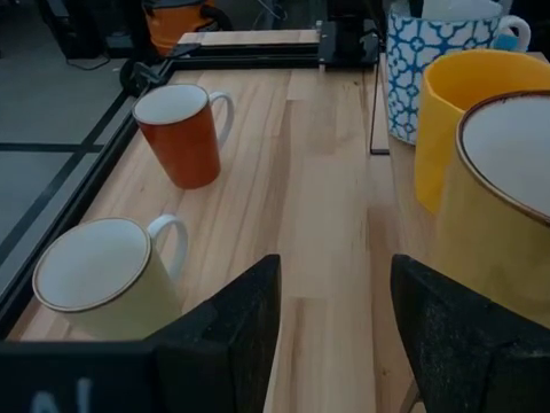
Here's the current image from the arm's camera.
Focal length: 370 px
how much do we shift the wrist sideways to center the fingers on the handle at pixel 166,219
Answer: left: 15.0 centimeters
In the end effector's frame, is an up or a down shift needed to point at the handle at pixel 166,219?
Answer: down
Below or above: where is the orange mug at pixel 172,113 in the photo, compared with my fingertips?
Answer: above
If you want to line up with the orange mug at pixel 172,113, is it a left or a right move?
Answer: left
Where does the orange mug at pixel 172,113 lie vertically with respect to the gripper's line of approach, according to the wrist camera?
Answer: up: 1.2 centimeters
